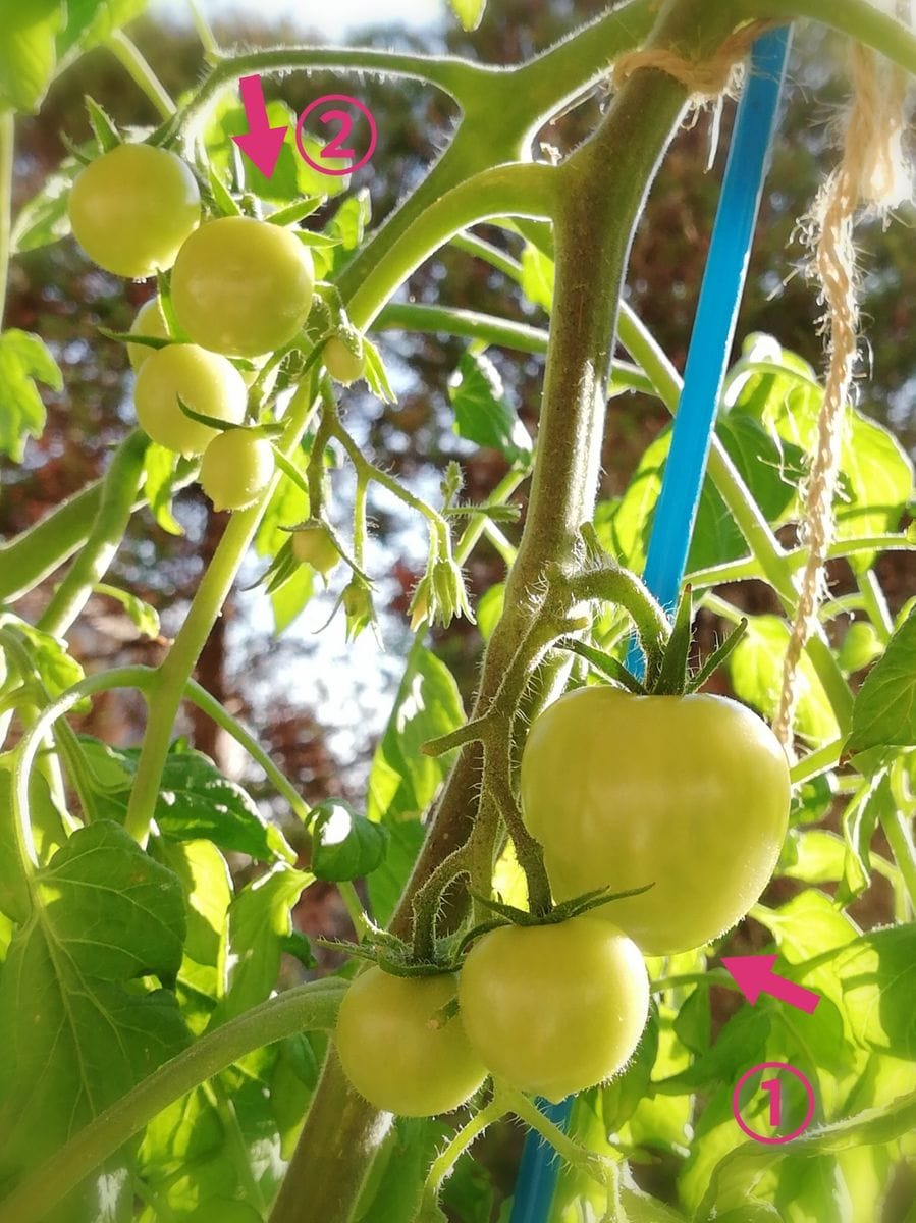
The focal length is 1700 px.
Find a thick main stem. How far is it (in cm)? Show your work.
Pixel: (545, 543)
Edge pixels: (323, 1219), (691, 4)
Span in pixels = sqrt((691 - 323)^2 + (1219 - 4)^2) = 1270 px
Physical span ≈ 29.2 cm
Distance from the camera = focal length * physical span / span in pixels = 1700 * 29.2 / 1270 = 39.1 cm
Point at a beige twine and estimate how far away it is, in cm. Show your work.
Pixel: (838, 281)
Edge pixels: (784, 746), (877, 61)
Span in pixels = sqrt((877 - 784)^2 + (746 - 61)^2) = 691 px
Physical span ≈ 18.3 cm
Distance from the camera = focal length * physical span / span in pixels = 1700 * 18.3 / 691 = 45.0 cm
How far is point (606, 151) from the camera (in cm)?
40.3
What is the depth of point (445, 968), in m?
0.329
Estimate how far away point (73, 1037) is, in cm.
42.2
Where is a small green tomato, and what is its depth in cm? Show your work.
Pixel: (243, 286)
Edge pixels: (171, 295), (313, 277)
Span in pixels = sqrt((313 - 171)^2 + (295 - 277)^2) = 143 px
Physical span ≈ 3.1 cm
Distance from the camera = focal length * physical span / span in pixels = 1700 * 3.1 / 143 = 36.9 cm
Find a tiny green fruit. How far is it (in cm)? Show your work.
Pixel: (135, 209)
Edge pixels: (101, 267), (168, 152)
Span in pixels = sqrt((168 - 101)^2 + (267 - 152)^2) = 133 px
Physical span ≈ 3.0 cm
Distance from the camera = focal length * physical span / span in pixels = 1700 * 3.0 / 133 = 38.3 cm
